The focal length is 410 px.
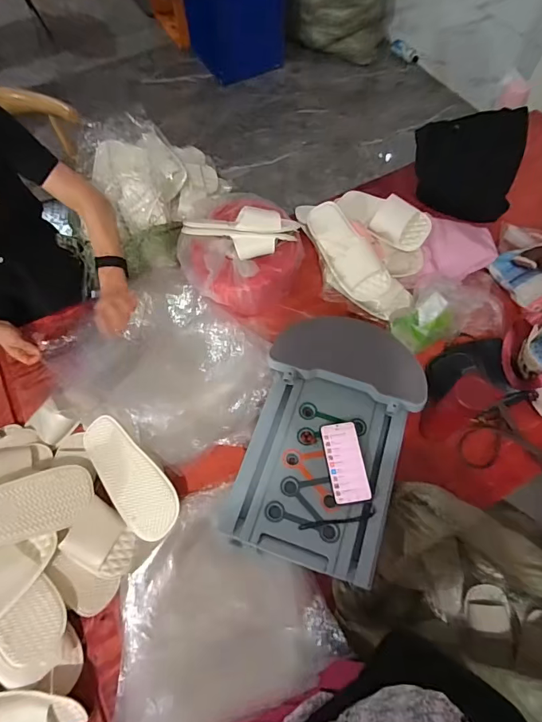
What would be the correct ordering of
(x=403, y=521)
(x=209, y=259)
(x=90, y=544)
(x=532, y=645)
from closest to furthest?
(x=90, y=544)
(x=403, y=521)
(x=209, y=259)
(x=532, y=645)

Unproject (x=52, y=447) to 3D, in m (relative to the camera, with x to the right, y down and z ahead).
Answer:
(-0.496, 0.197, 0.923)

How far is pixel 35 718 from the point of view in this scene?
0.67 metres

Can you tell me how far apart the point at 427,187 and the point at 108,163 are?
94.9 centimetres

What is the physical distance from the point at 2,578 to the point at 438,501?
2.723ft

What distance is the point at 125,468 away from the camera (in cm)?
82.8

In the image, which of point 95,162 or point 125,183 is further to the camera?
point 95,162

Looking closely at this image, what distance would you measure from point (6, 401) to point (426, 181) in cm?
132.6

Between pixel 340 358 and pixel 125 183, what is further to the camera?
pixel 125 183

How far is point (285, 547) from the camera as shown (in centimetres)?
79.3

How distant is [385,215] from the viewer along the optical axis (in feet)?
3.55

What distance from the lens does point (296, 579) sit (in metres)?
0.81

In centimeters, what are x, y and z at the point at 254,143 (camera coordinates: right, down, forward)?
(-10.0, -133.8, 249.5)

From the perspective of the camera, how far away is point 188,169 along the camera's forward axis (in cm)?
124.4

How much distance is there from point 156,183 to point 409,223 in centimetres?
68.7

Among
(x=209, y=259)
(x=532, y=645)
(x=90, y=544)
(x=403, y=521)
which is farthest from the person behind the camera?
(x=532, y=645)

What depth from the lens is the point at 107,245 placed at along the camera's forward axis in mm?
900

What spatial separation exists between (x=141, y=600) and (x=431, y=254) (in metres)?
1.11

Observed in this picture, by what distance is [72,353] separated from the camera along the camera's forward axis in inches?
39.51

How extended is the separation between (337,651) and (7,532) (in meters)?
0.61

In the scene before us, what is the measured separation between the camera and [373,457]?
879 mm

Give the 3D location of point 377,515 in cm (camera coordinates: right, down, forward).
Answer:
(21.4, 31.0, 81.3)
